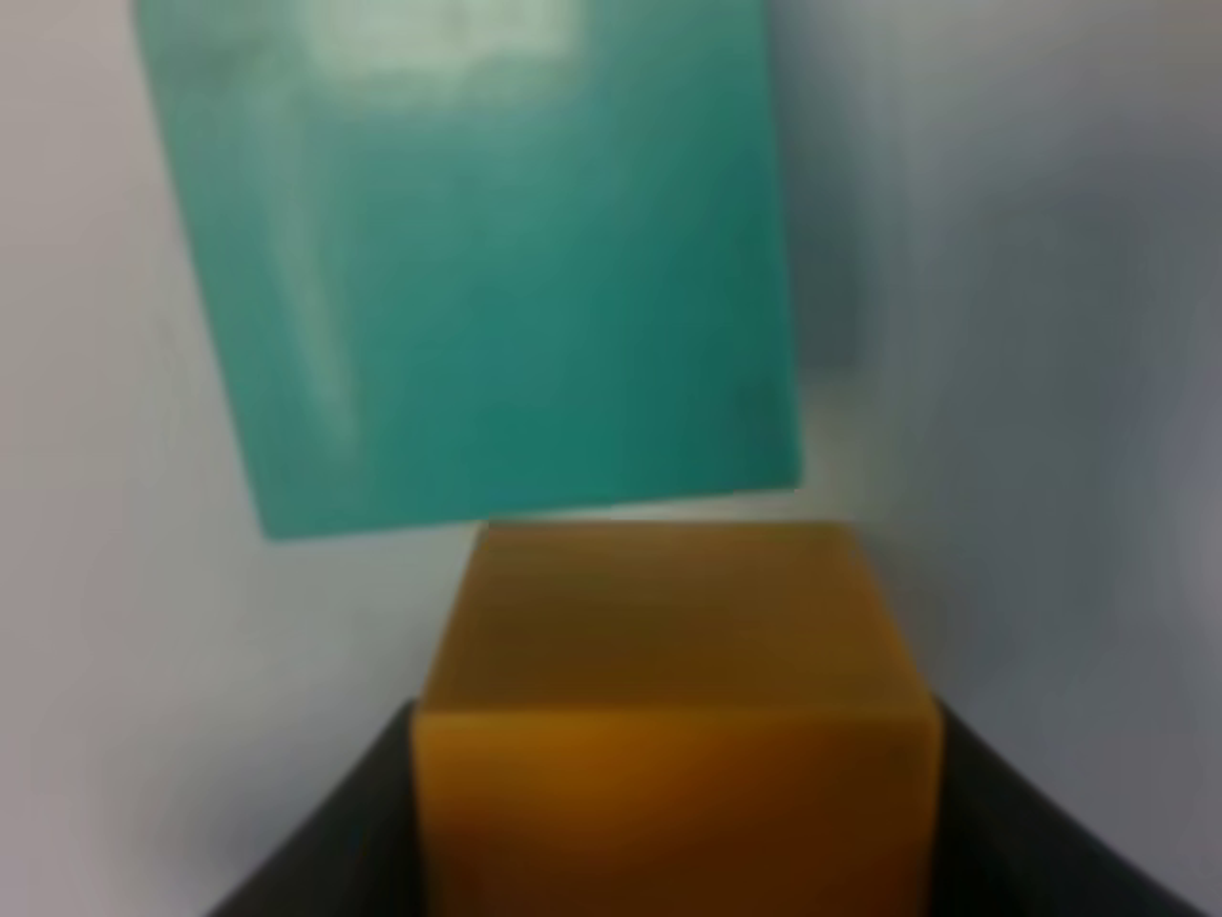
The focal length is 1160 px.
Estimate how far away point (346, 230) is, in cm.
8.8
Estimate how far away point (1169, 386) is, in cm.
13.6
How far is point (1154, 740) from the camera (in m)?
0.15
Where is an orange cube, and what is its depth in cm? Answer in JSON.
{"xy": [678, 707], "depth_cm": 9.9}
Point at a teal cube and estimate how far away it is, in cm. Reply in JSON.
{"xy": [497, 268], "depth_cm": 8.8}
